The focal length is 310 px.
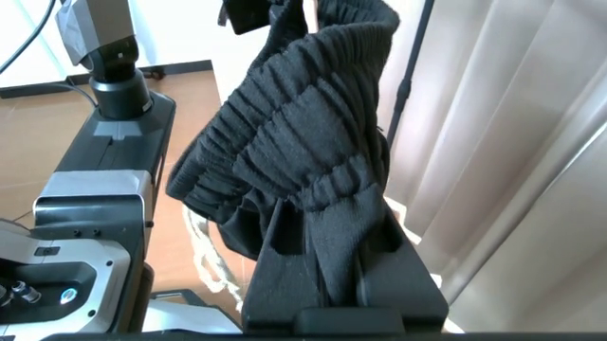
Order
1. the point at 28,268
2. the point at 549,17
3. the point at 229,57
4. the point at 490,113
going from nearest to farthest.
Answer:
the point at 28,268
the point at 549,17
the point at 490,113
the point at 229,57

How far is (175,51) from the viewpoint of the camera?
2.413 meters

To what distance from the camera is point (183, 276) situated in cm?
130.0

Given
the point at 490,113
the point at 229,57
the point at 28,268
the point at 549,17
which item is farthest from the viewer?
the point at 229,57

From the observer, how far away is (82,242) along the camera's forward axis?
15.90 inches

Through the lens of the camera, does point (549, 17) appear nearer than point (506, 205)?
Yes

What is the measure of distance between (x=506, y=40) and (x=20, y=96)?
3188 millimetres

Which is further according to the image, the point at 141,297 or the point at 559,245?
the point at 559,245

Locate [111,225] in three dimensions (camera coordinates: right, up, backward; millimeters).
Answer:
(-278, -78, -439)

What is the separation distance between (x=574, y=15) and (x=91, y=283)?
0.835 meters

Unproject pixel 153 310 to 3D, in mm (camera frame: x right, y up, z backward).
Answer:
(-470, -437, -952)

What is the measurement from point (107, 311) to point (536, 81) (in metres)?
0.826

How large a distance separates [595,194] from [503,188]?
0.713ft

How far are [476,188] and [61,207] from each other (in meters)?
0.980

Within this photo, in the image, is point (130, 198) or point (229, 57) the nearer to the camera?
point (130, 198)

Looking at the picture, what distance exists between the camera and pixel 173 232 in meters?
1.446

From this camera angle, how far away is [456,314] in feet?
3.901

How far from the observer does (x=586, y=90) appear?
529mm

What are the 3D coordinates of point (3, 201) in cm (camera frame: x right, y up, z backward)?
(-166.9, -16.1, -167.0)

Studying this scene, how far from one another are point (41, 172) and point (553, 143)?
95.22 inches

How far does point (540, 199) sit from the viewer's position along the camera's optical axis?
703 mm

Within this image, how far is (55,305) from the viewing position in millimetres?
355

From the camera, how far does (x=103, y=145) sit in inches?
20.06
